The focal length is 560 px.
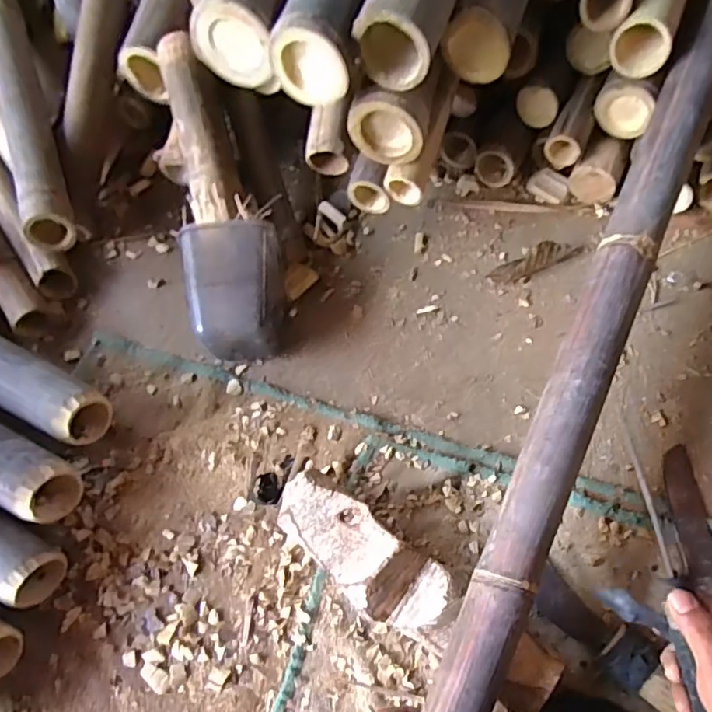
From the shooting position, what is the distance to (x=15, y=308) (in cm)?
74.8

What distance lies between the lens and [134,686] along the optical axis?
1.807ft

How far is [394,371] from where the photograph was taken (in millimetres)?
704

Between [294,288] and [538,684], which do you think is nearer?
[538,684]

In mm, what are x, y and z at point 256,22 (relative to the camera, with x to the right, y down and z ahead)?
(-84, -293, 605)

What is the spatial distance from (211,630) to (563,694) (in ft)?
1.23

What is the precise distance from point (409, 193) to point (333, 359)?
0.21 meters

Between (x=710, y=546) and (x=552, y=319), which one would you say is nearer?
(x=710, y=546)

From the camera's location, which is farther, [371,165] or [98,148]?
[98,148]

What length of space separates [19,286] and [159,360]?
192mm

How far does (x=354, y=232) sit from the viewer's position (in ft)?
2.65

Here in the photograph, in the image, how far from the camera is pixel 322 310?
755mm

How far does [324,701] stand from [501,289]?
536 mm

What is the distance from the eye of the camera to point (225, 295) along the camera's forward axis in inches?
26.29

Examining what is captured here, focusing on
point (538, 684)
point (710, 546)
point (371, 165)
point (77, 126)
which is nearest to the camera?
point (538, 684)

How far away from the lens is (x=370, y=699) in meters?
0.51

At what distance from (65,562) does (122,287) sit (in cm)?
36.8

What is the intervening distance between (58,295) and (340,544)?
0.50 meters

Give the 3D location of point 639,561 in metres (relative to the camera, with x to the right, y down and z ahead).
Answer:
(0.307, 0.221, 0.545)

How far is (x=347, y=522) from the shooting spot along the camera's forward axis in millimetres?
561

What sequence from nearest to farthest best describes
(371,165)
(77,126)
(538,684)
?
(538,684) < (371,165) < (77,126)

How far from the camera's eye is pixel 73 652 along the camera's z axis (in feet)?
1.89

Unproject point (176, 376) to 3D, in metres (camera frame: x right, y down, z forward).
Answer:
(-0.214, 0.035, 0.726)
